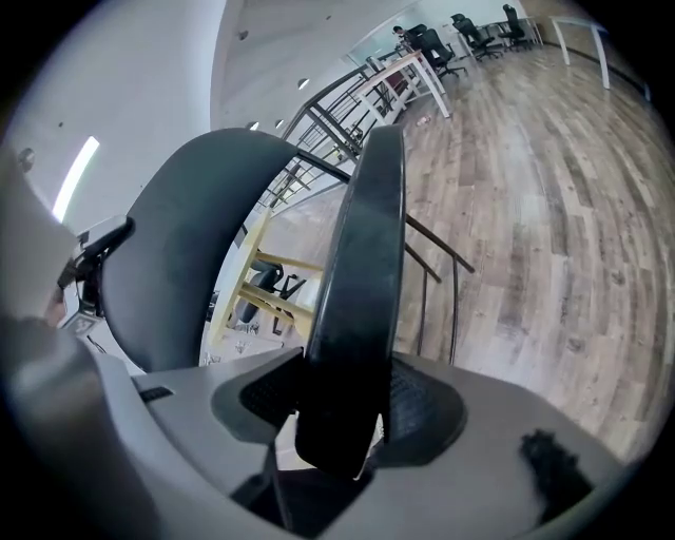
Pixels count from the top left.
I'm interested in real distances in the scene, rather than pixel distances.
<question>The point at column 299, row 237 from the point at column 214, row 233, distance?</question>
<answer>1.93 metres.</answer>
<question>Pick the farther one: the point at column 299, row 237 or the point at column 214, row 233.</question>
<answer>The point at column 299, row 237.</answer>
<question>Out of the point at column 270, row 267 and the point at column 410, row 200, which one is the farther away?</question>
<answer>The point at column 270, row 267.</answer>
